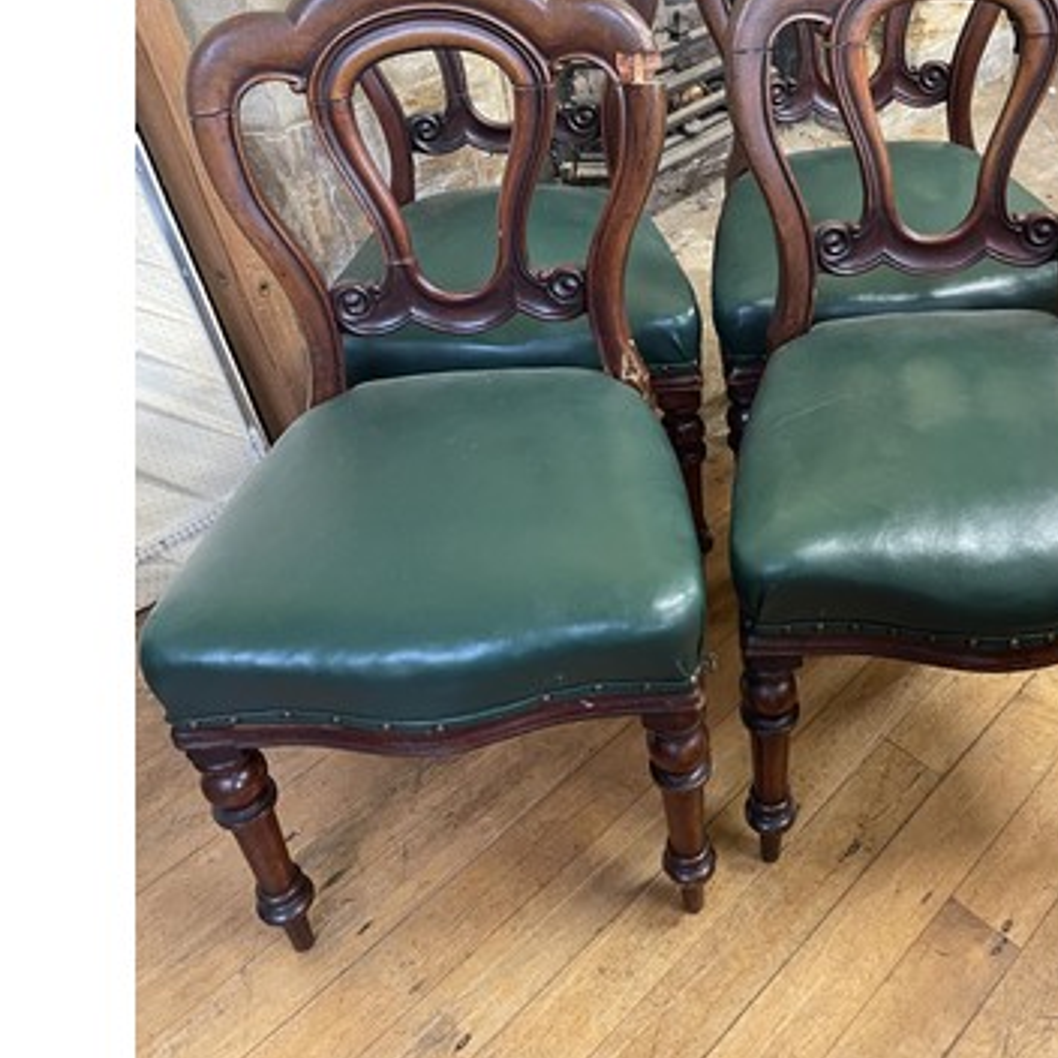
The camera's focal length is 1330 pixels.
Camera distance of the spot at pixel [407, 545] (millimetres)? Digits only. 1093
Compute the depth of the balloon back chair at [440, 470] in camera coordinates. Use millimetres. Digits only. 1165
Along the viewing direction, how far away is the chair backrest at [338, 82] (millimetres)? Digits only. 1177
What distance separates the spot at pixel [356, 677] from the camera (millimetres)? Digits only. 1053
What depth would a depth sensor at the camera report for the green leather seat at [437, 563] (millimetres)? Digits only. 1078
